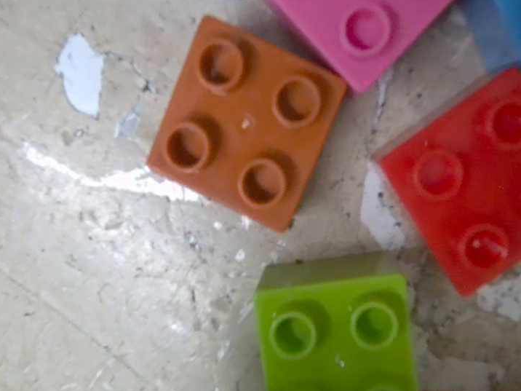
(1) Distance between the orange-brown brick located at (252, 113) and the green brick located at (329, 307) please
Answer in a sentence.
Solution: Going straight from the orange-brown brick located at (252, 113) to the green brick located at (329, 307) covers 1.6 inches.
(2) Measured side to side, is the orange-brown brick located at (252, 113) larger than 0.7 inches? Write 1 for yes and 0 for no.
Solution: 1
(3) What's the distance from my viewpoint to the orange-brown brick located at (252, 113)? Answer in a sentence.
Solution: The orange-brown brick located at (252, 113) appears at a camera distance of 3.9 inches.
